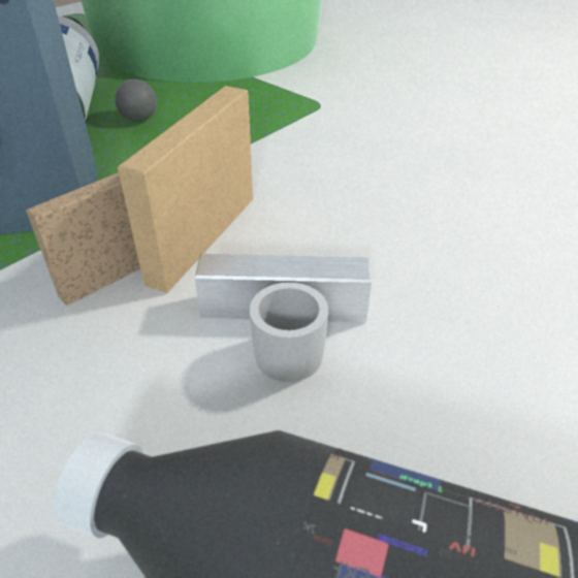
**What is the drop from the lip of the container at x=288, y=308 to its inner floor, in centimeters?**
2.7

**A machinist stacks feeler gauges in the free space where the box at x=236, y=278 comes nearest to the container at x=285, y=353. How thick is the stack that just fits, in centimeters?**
0.5

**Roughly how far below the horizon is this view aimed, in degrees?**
42

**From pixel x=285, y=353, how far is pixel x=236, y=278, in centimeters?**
4.7

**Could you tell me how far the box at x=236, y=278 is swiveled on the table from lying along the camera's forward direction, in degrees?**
88

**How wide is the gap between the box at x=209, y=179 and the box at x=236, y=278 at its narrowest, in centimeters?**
1.8

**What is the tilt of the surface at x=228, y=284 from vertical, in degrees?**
1

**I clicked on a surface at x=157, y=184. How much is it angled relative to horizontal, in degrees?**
90

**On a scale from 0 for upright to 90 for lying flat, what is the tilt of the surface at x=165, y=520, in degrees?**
50

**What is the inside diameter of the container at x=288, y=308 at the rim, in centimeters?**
2.7

